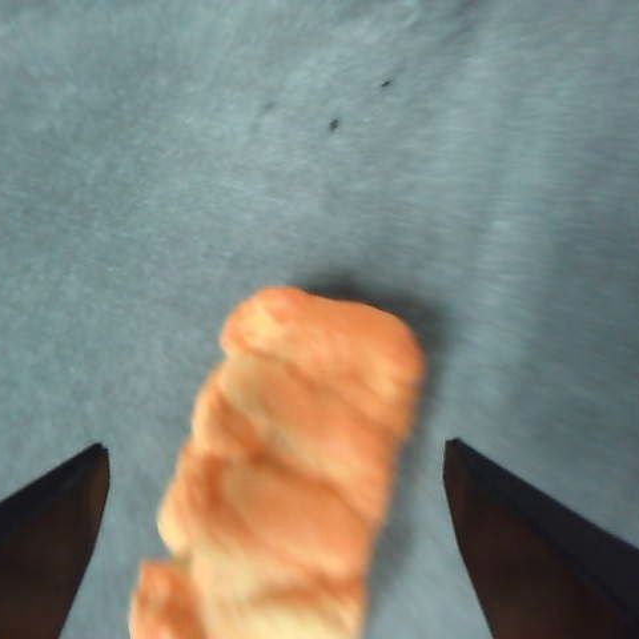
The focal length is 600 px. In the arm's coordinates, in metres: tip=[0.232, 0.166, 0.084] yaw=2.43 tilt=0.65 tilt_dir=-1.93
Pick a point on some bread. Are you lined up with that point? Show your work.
Bread: pixel (285, 459)
Where the gripper would land if lowered vertically: (306, 462)
Error right in the image ≈ -0.006 m
Error up in the image ≈ 0.000 m
Image right, in the arm's axes = (cos(yaw), sin(yaw)) = (cos(2.43), sin(2.43)) = (-0.757, 0.653)
Image up, in the arm's axes = (-sin(yaw), cos(yaw)) = (-0.653, -0.757)
Move = error right × image right + error up × image up = -0.006 × (-0.757, 0.653) + 0.000 × (-0.653, -0.757) = (0.005, -0.004) m
Target = tip + move = (0.232, 0.166) + (0.005, -0.004) = (0.237, 0.162) m
Length of the move = √(0.005² + (-0.004)²) = 0.006 m
Lined up (within 0.02 m)? 0.006 < 0.02, so yes
